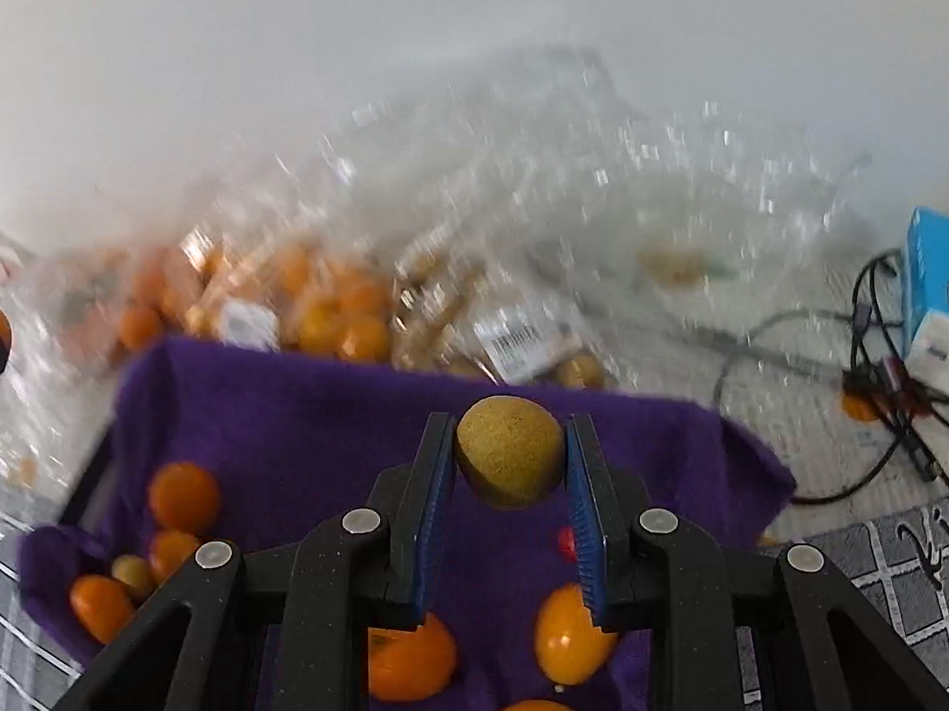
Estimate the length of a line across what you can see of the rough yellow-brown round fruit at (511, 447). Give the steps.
True size ≈ 2.7 cm
Endpoints: (511, 396), (511, 508)
Apparent size = 508 - 396 = 112 px
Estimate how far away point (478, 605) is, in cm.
17.8
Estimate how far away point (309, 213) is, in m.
0.293
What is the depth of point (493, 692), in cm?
14.8
